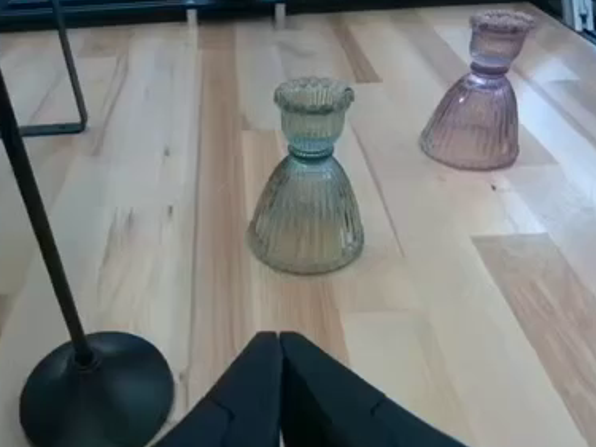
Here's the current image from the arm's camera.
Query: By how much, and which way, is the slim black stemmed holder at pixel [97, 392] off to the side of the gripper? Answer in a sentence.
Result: The left-right offset of the slim black stemmed holder with respect to the end effector is 0.070 metres left.
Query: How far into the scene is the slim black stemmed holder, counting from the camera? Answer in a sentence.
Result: The depth of the slim black stemmed holder is 0.225 metres.
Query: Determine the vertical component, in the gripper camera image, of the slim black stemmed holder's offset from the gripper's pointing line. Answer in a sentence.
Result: Aligning the fingers with the slim black stemmed holder, as seen in the wrist camera, takes a vertical move of 0.072 metres down.
